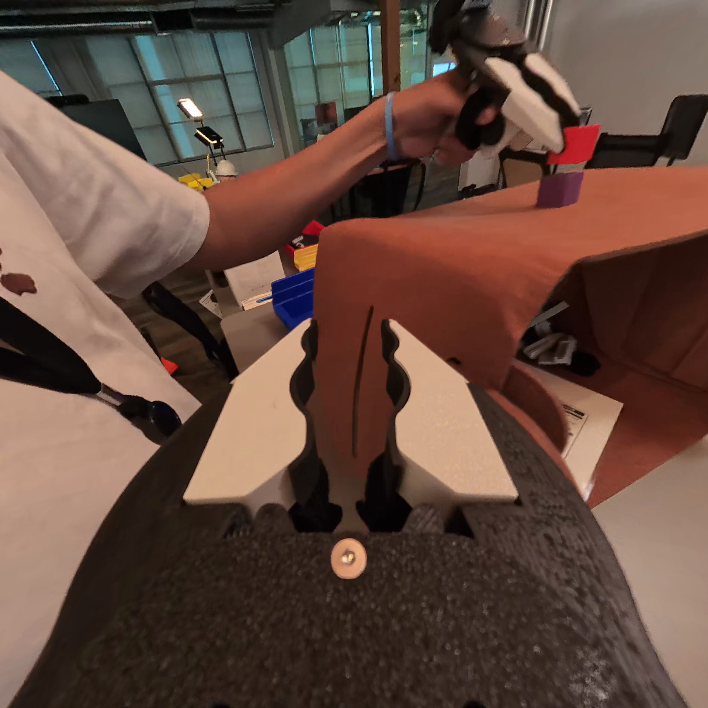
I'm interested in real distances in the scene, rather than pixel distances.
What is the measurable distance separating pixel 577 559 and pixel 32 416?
253 millimetres

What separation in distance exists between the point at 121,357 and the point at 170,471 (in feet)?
0.804

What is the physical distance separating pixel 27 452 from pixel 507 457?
23.1 cm

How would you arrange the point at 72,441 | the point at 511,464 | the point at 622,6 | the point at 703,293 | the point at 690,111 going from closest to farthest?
the point at 511,464 < the point at 72,441 < the point at 703,293 < the point at 690,111 < the point at 622,6

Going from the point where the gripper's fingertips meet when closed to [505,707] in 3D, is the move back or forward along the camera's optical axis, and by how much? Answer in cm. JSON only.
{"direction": "back", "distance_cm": 11.6}

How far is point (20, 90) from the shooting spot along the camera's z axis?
9.91 inches

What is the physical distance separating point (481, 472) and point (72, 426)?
23.8 cm

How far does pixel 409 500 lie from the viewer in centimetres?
7.5

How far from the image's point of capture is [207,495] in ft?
0.208

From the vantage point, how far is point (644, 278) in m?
0.401

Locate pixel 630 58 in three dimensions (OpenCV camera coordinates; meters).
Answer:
(3.012, -3.217, 3.238)

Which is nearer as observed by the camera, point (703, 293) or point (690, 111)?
point (703, 293)

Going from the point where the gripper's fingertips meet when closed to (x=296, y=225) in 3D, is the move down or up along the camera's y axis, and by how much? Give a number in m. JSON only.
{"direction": "up", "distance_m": 0.159}

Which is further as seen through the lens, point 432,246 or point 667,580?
point 667,580

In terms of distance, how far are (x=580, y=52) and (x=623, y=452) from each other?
17.905 feet

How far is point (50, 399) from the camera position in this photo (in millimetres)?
184

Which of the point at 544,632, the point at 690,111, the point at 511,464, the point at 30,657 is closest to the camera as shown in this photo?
the point at 544,632

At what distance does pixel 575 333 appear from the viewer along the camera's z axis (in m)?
0.520

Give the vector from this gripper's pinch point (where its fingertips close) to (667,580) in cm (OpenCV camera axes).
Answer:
(30.6, 23.6, 13.7)

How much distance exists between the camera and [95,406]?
207 mm

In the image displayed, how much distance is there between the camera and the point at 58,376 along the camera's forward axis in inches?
7.52

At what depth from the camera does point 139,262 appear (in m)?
0.337

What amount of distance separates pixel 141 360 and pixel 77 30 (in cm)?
771.9

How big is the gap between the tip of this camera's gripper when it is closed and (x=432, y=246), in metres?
0.091

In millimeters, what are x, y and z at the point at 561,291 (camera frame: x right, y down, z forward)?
(361, -108, 517)

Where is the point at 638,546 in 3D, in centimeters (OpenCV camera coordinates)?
(29.8, 20.2, 31.2)

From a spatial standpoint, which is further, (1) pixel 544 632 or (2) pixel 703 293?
(2) pixel 703 293
